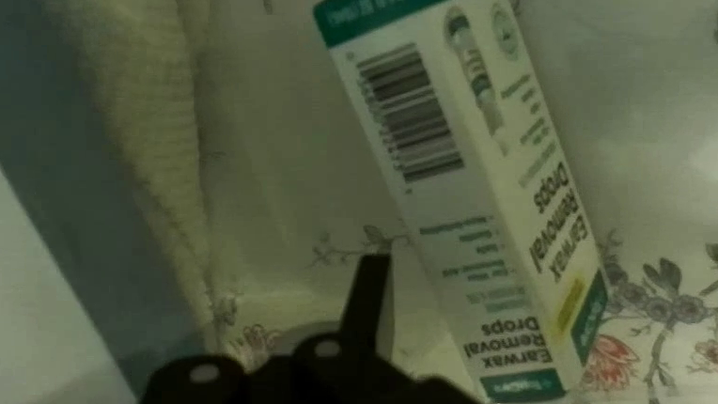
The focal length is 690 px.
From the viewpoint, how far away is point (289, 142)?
214 millimetres

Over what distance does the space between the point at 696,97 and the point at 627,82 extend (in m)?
0.017

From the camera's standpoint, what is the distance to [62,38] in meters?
0.166

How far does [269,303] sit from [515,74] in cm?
12.0

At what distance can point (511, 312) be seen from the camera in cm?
15.2

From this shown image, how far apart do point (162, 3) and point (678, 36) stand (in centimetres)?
12.9

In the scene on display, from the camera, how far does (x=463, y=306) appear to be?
15.8cm

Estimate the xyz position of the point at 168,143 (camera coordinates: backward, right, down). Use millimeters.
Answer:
(-200, -52, -16)

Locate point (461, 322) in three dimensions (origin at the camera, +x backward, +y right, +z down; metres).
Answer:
(-0.160, 0.024, 0.028)

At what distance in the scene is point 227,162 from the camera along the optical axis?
0.226 meters

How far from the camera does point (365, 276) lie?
0.143m

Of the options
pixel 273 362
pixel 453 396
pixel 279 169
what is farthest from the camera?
pixel 279 169

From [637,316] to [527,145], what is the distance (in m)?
0.069

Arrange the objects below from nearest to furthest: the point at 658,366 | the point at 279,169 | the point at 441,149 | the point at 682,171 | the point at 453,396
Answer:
the point at 453,396, the point at 441,149, the point at 682,171, the point at 658,366, the point at 279,169

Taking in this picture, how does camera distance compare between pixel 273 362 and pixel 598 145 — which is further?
pixel 598 145

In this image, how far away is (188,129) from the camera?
20.8cm

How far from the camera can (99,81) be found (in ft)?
0.574

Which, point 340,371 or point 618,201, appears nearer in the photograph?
point 340,371

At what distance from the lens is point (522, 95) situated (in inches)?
6.45

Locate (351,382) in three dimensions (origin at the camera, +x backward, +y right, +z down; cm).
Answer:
(-10.7, -0.1, 2.8)

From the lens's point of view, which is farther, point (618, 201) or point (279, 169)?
point (279, 169)

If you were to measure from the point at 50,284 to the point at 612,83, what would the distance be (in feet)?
0.430
